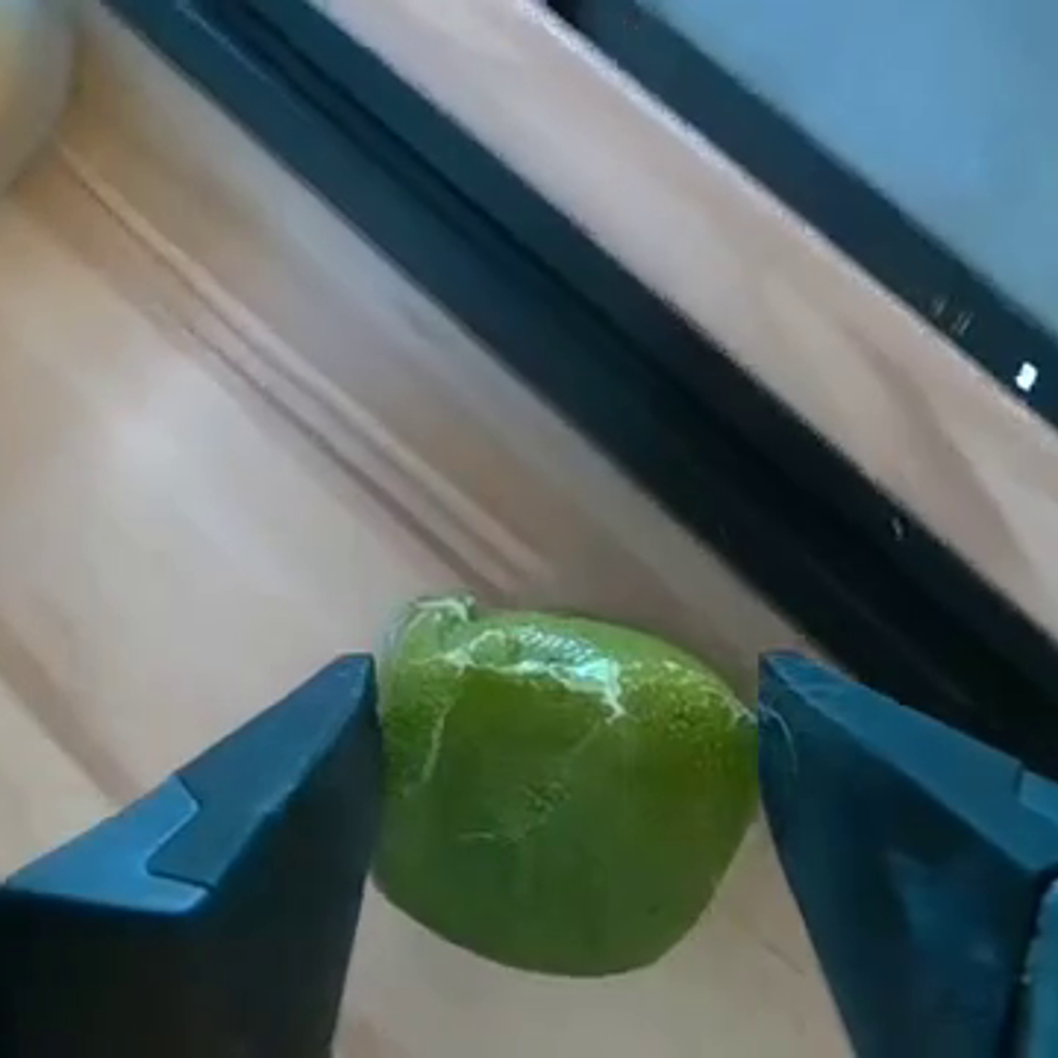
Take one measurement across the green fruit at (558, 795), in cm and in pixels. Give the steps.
Real size ≈ 3.8 cm
Endpoints: (529, 971), (588, 617)
Size in the image = √((588 - 529)² + (971 - 617)²) = 359 px
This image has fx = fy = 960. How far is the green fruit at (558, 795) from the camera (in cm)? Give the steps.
Depth = focal length · real size / size in the image = 960 · 3.8 / 359 = 10.2 cm
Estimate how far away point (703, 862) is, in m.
0.10
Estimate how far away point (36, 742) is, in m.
0.15
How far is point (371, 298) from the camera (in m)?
0.15
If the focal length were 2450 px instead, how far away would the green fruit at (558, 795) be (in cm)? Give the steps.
Depth = focal length · real size / size in the image = 2450 · 3.8 / 359 = 25.9 cm
